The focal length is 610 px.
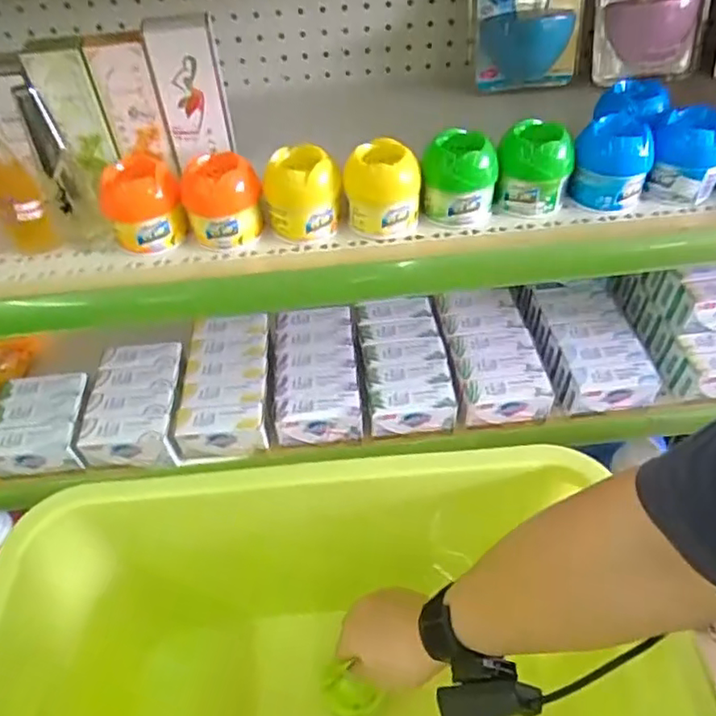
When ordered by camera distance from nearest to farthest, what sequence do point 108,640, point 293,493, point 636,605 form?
point 636,605 < point 293,493 < point 108,640

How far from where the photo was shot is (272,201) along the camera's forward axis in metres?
0.519

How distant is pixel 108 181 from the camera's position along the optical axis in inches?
19.92

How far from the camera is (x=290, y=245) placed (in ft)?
1.775

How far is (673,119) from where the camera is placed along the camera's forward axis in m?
0.542

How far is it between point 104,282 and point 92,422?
0.798 ft

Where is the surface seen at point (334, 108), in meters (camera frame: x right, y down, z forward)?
(-0.031, -0.329, 0.798)

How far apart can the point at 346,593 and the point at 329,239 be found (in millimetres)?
383

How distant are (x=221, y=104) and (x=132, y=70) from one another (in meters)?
0.079

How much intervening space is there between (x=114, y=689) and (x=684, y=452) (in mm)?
549

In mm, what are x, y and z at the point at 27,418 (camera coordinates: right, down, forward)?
(-387, 70, 708)

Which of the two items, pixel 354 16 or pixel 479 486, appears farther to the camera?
pixel 354 16

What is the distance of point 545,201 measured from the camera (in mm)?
544

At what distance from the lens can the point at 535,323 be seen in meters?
0.799

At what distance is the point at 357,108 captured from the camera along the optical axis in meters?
0.797

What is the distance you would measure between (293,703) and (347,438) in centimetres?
28.6

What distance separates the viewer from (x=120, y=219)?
1.733 feet

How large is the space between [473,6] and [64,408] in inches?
26.77

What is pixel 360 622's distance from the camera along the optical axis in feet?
1.689

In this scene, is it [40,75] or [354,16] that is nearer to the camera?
[40,75]

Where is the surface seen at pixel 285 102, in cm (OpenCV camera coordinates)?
(-9.4, -33.2, 78.8)

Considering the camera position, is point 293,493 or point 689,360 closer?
point 293,493

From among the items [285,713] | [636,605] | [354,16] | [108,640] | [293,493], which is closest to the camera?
[636,605]
